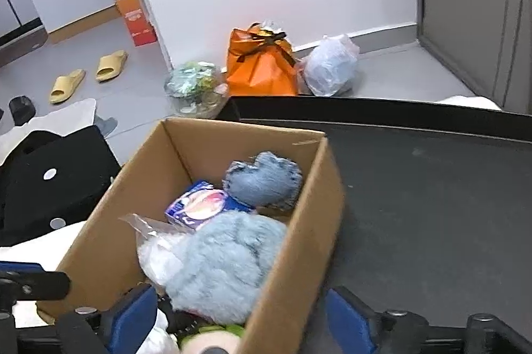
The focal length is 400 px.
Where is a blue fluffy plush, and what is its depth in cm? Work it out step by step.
Pixel: (231, 254)
Edges: (201, 315), (247, 213)
Size in the image = √((247 − 201)² + (315 − 213)²) = 112 px
Actual size ≈ 7.8 cm
Distance = focal length × actual size ÷ size in the image = 400 × 7.8 ÷ 112 = 27.9 cm
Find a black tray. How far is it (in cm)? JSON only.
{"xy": [471, 211], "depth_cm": 30.4}
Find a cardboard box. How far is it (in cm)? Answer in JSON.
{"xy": [127, 1], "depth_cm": 161.2}
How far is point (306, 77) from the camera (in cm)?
112.7
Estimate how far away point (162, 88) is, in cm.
145.0
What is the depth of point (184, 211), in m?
0.36
